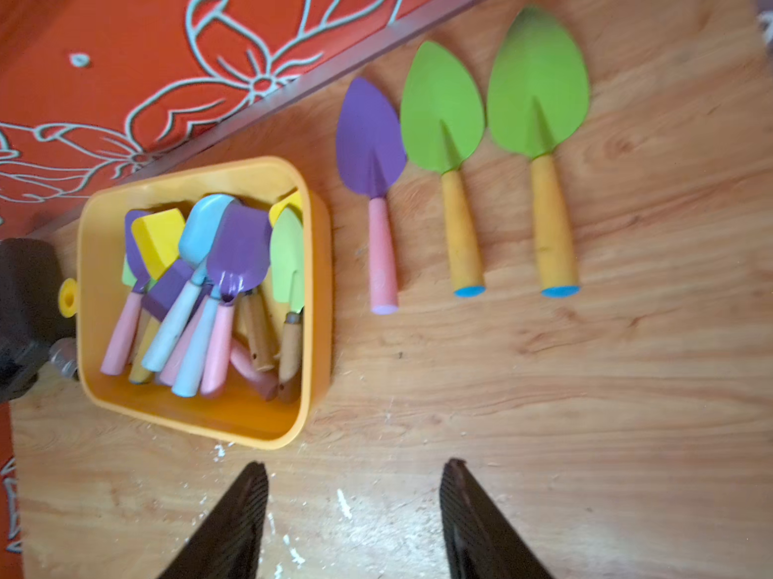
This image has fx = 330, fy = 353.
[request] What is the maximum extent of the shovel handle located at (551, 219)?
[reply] 4.1 inches
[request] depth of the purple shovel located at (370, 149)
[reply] 13.0 inches
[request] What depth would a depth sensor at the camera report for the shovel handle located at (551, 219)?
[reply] 9.6 inches
